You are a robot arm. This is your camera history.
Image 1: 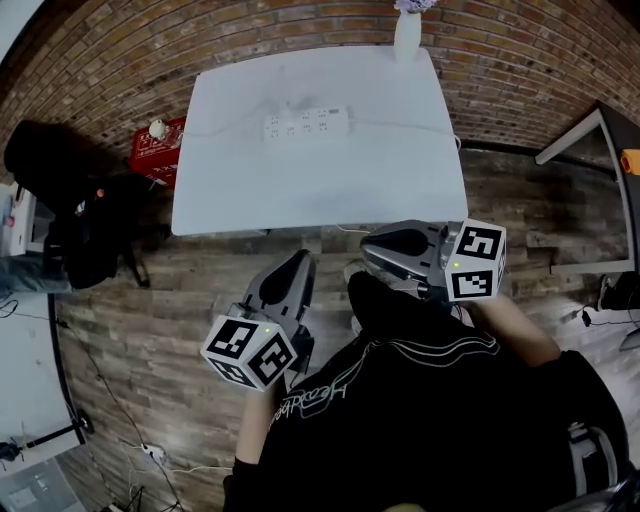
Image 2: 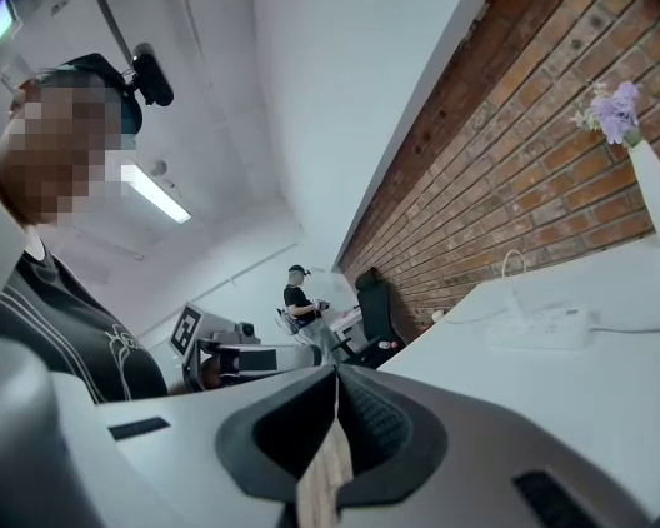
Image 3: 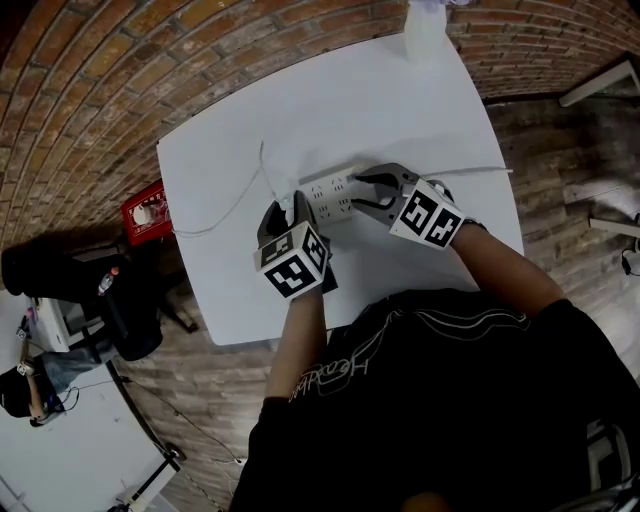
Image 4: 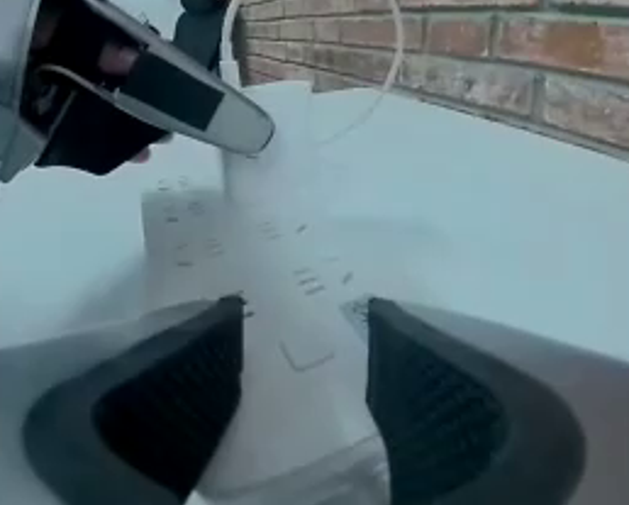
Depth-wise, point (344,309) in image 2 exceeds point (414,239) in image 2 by 184 centimetres.
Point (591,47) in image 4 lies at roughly 26 centimetres from the camera.
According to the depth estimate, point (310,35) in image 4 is 74 centimetres from the camera.
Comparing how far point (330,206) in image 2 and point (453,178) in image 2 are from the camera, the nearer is point (453,178) in image 2.
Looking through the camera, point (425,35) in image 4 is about 44 centimetres away.
